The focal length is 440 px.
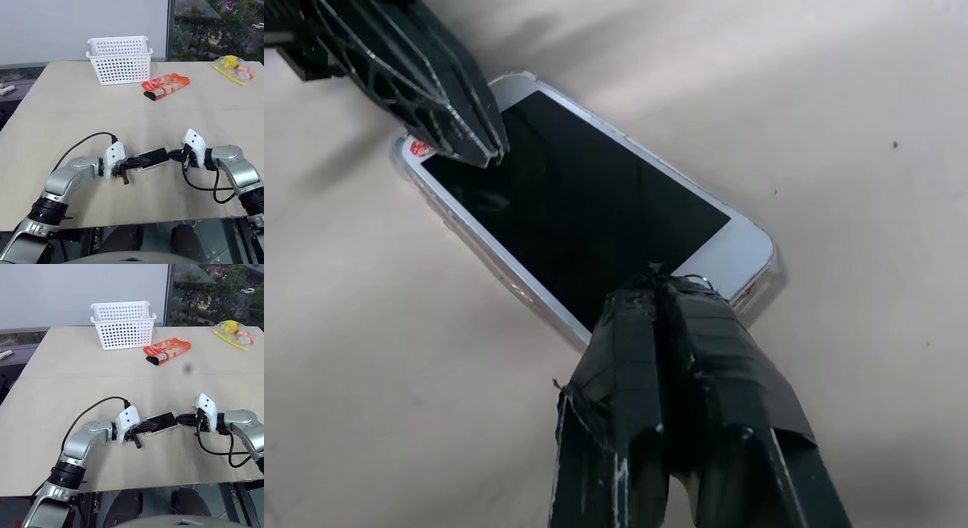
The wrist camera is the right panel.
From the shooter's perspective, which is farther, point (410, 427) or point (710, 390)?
point (410, 427)

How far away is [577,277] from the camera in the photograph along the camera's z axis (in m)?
0.109

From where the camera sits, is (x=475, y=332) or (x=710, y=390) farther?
(x=475, y=332)

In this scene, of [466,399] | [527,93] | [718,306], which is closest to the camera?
[718,306]

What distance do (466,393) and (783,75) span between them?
138mm

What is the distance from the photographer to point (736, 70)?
0.480 feet

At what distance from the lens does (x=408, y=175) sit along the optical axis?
13.1 cm

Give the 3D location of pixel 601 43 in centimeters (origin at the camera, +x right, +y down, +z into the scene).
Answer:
(-0.3, -8.0, 15.7)

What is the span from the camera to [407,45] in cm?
11.0

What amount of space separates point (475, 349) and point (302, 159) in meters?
0.094

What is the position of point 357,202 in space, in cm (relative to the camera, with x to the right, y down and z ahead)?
(-7.7, -1.9, 13.2)

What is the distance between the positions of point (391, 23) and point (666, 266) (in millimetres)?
94

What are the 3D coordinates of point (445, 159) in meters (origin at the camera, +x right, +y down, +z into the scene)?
(-0.049, -0.031, 0.129)

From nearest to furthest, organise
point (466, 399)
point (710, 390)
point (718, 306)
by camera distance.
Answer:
point (710, 390) → point (718, 306) → point (466, 399)

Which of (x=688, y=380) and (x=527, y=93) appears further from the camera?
(x=527, y=93)

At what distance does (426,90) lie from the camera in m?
0.111

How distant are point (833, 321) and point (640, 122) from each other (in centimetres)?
8.1

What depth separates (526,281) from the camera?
11.0cm

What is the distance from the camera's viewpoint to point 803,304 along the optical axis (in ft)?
0.342

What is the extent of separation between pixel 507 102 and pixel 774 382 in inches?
4.64

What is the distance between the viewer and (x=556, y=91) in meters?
0.143

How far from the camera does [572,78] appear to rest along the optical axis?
5.84 inches

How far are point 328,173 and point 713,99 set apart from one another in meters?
0.126
